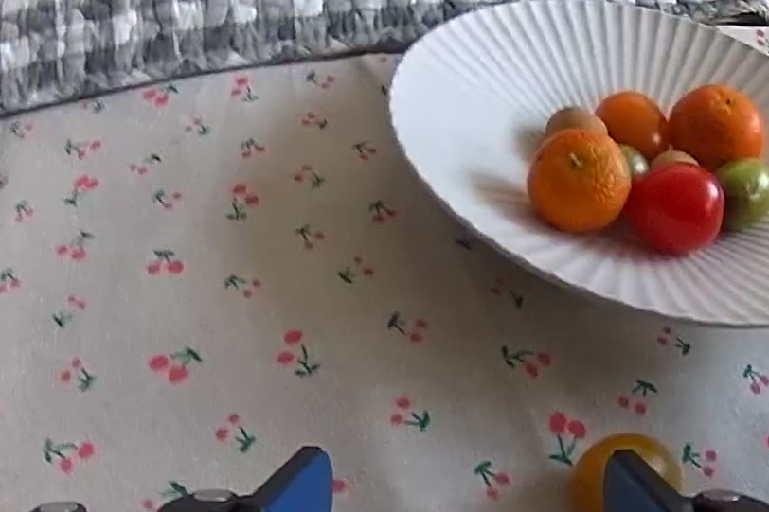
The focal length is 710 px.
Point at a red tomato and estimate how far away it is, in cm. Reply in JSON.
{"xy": [671, 209], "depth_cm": 24.3}
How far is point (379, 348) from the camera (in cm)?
22.9
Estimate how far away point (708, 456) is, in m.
0.22
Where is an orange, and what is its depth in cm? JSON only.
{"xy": [577, 179], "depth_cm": 23.5}
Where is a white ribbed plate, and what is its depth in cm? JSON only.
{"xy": [477, 89], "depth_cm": 29.5}
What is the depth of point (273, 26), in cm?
32.6
